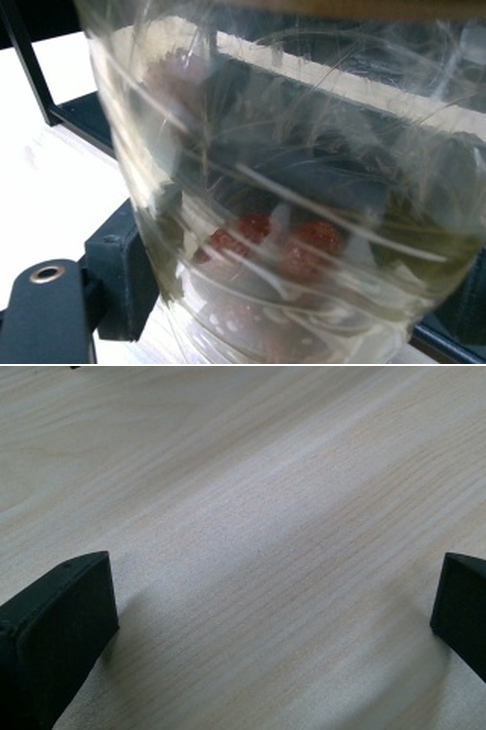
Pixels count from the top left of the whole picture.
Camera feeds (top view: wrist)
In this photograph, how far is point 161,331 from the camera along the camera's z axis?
16.6 centimetres

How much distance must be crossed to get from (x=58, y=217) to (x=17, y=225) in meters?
0.025

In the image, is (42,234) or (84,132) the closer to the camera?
(42,234)

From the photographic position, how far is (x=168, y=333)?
0.544 feet

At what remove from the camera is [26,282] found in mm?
62

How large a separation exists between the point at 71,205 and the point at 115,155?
48 mm

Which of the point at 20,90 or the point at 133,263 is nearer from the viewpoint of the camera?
the point at 133,263

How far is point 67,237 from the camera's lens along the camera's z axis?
0.687ft

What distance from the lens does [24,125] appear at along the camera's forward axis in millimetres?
304

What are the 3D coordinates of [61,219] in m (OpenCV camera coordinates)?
(-0.120, 0.025, 0.221)

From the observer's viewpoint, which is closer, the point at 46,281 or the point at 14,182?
the point at 46,281

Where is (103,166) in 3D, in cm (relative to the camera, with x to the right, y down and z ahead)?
(-10.9, -1.3, 26.1)

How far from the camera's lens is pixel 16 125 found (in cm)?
30.4

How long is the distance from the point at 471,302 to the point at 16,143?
32.8 cm

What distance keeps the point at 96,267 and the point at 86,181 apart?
0.199 metres

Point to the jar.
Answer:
[326, 188]

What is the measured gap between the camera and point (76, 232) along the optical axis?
0.212m

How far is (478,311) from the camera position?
0.227ft
